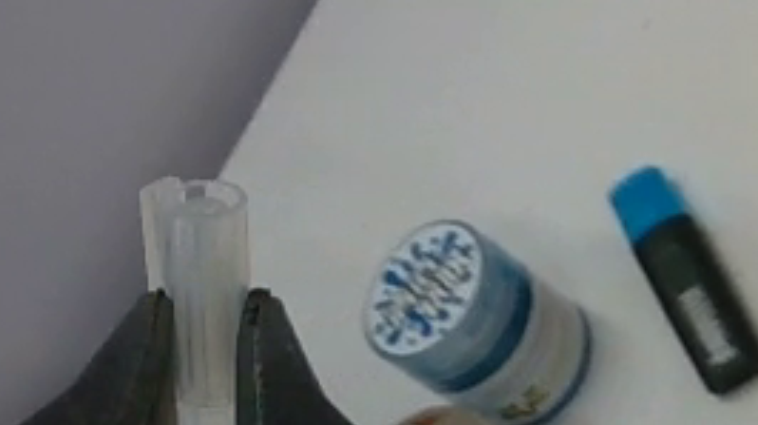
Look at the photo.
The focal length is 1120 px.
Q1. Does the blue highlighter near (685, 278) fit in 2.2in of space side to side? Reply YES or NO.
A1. YES

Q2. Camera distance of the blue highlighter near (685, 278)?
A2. 16.5in

